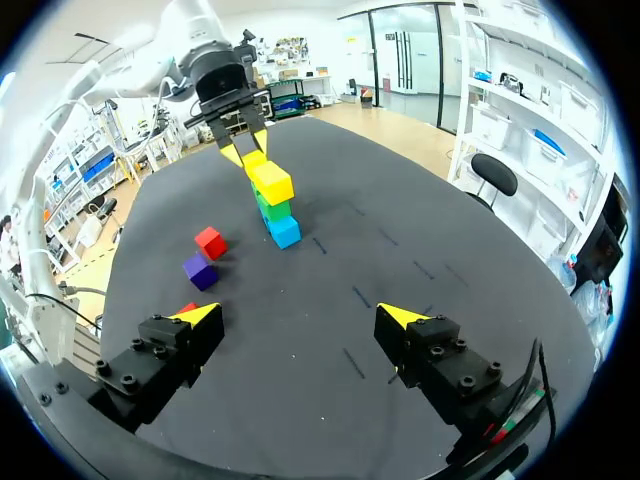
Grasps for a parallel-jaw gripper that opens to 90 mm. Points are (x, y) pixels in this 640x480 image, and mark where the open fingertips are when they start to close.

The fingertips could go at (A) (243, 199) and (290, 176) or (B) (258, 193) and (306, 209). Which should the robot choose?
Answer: A

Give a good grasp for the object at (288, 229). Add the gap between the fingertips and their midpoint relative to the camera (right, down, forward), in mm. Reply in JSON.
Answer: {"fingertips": [[239, 192], [300, 186]], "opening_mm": 85, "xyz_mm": [-49, -57, 273]}

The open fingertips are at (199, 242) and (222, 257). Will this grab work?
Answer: Yes

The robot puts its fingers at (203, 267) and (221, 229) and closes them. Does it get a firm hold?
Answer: No

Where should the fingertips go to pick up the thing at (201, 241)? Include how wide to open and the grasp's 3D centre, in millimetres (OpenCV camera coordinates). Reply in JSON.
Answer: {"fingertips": [[196, 249], [232, 245]], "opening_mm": 61, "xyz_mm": [-132, 21, 281]}

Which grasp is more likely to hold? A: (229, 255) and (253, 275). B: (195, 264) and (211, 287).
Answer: B

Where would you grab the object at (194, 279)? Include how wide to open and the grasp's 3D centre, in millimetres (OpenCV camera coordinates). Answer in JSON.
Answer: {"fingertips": [[189, 286], [215, 265]], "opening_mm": 46, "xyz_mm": [-134, 55, 247]}

